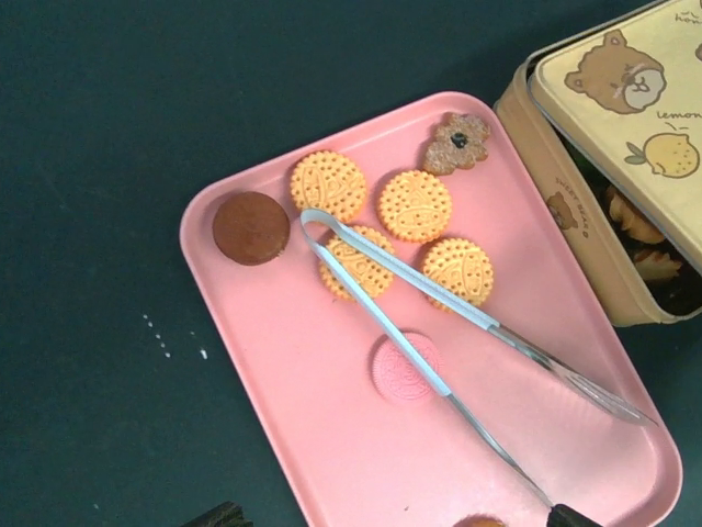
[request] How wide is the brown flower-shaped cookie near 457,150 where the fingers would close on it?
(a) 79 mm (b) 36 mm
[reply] (b) 36 mm
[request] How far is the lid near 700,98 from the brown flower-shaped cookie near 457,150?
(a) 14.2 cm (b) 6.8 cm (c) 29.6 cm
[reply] (a) 14.2 cm
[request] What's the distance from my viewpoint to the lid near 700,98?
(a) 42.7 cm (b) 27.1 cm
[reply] (b) 27.1 cm
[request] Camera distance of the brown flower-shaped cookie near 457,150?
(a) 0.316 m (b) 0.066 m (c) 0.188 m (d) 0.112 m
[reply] (a) 0.316 m
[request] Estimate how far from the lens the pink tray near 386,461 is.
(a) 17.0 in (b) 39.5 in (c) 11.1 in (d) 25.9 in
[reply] (c) 11.1 in
